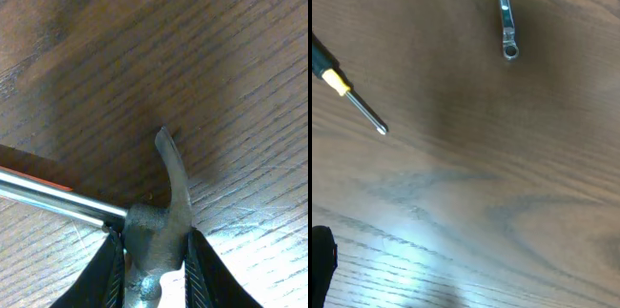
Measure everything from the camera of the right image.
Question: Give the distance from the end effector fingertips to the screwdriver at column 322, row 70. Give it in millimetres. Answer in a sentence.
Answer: I'd put it at 241 mm.

